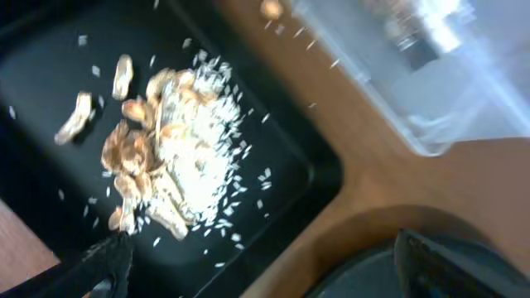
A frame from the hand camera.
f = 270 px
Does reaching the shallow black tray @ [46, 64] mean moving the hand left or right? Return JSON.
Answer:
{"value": "left"}
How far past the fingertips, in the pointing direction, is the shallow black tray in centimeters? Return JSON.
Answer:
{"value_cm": 13.9}
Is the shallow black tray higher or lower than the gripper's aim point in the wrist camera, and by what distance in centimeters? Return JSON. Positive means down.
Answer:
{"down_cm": -4.1}
